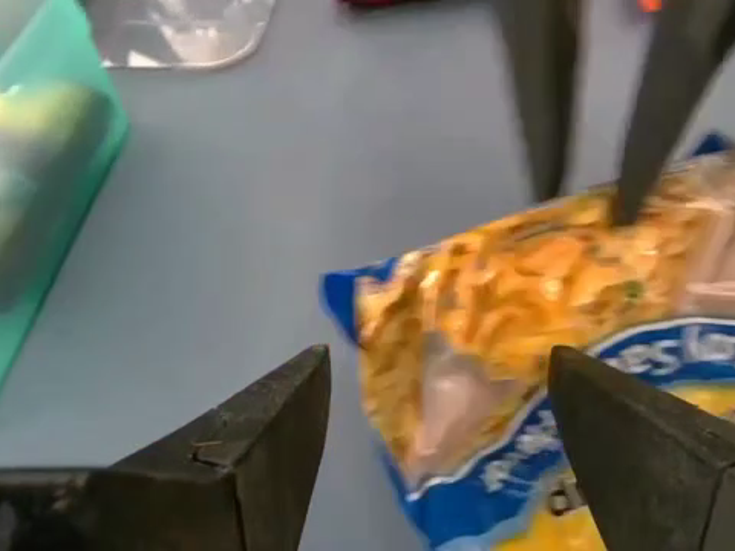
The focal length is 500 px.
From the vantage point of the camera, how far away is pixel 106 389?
183 mm

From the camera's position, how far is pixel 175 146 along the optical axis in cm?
24.2

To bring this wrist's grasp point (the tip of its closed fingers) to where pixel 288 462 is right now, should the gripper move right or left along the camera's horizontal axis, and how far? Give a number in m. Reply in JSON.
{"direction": "left", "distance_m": 0.029}

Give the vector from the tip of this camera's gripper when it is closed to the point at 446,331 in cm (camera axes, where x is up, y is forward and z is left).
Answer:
(0.7, 0.5, -0.2)

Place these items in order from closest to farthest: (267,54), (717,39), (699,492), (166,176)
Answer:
(699,492)
(717,39)
(166,176)
(267,54)

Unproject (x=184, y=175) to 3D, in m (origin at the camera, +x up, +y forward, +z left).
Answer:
(0.046, 0.232, 0.084)

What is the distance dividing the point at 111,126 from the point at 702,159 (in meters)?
0.238

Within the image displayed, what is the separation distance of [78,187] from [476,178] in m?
0.172

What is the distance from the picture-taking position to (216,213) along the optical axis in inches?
8.61

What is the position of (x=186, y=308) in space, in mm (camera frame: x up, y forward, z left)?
(-13, 197, 70)

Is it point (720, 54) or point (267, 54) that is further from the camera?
point (267, 54)

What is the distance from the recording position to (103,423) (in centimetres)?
17.7

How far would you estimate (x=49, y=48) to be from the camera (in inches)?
7.74

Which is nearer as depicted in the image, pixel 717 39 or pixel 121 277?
pixel 717 39

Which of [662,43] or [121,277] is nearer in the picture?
[662,43]

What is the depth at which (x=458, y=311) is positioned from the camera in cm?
11.3

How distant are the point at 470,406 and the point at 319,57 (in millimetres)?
214

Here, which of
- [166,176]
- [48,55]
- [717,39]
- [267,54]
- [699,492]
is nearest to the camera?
[699,492]

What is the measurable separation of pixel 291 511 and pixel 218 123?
210mm

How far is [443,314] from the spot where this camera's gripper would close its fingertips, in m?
0.012

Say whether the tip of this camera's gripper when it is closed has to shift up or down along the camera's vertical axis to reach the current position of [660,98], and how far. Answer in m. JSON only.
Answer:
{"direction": "up", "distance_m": 0.057}

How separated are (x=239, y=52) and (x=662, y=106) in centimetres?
23.0

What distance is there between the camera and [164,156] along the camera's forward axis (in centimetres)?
23.9

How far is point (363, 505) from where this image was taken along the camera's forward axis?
0.503 feet

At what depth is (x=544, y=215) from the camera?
0.116 metres

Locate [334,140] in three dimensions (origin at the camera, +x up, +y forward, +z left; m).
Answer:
(0.063, 0.232, 0.015)

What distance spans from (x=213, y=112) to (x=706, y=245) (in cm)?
22.1
